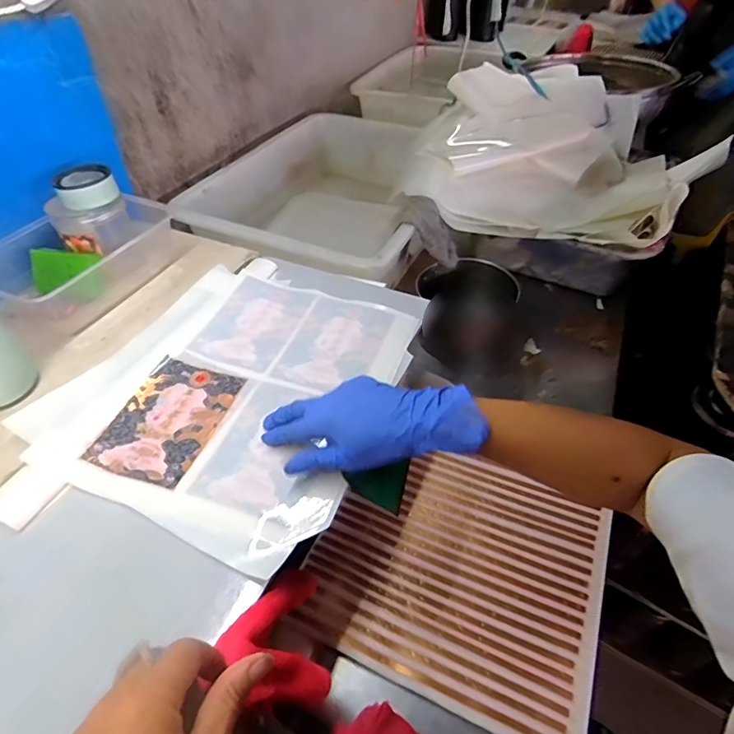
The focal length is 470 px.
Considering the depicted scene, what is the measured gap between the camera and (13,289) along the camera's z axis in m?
0.54

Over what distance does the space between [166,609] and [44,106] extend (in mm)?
556

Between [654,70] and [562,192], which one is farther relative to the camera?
[654,70]

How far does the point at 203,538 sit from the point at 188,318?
0.875 ft

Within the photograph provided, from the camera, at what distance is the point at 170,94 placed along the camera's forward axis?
2.278 feet

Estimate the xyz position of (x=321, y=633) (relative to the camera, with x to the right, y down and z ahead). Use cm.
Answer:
(-4.1, 24.1, 42.4)

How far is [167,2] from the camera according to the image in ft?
2.12

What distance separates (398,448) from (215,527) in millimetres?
159

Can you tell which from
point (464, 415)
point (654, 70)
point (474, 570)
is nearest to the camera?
point (464, 415)

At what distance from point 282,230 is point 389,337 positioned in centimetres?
46.8

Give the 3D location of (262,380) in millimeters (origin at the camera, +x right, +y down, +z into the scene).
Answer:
(-107, 14, 480)

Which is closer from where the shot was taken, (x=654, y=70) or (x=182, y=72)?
(x=182, y=72)

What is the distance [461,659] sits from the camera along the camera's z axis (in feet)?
1.35

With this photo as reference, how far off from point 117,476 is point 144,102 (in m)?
0.54

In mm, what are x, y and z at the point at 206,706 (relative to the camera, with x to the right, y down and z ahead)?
(-80, 168, 232)

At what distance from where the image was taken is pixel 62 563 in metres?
0.36

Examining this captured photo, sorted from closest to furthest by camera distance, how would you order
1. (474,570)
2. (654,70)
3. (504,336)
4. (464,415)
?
(464,415) → (474,570) → (504,336) → (654,70)

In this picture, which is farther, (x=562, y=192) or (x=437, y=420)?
(x=562, y=192)

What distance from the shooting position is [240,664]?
25.1 centimetres

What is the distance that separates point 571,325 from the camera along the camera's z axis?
718 millimetres

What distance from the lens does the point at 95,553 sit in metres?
0.36

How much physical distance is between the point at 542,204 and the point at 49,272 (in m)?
0.74

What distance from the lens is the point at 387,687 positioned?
40.0 cm
